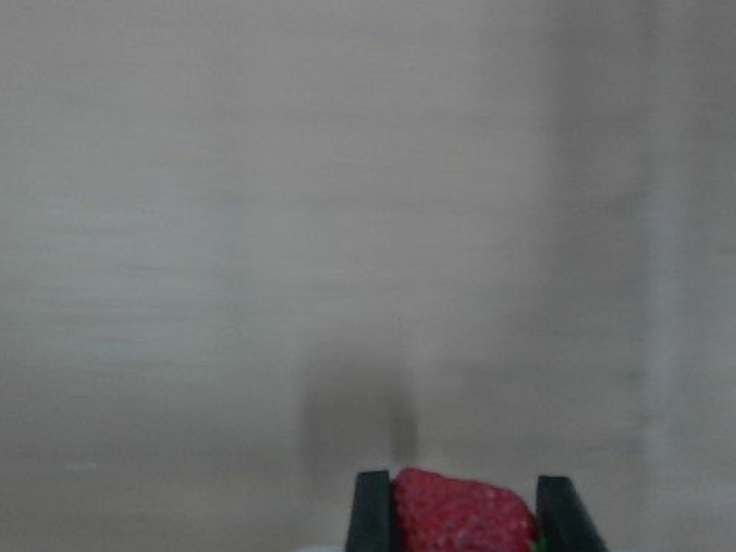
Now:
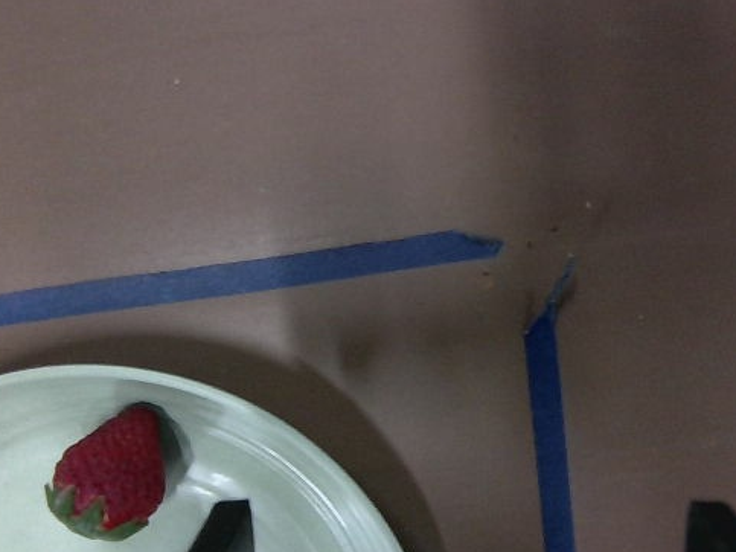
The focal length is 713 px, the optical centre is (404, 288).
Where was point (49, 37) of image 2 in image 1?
out of view
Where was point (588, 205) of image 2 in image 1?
out of view
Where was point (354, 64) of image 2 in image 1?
out of view
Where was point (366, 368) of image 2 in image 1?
out of view
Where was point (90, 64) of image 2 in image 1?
out of view
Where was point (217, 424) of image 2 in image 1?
out of view
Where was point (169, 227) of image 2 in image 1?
out of view
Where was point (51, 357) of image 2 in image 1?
out of view
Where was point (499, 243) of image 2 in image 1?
out of view
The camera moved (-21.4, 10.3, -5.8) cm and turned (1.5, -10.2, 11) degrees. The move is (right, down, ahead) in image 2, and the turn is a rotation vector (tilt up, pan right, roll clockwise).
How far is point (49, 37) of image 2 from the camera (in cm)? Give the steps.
In image 1: out of view, so can't triangulate
Depth by eye ~ 20.8 cm
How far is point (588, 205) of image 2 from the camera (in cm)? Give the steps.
In image 1: out of view, so can't triangulate
Depth by eye ~ 21.6 cm
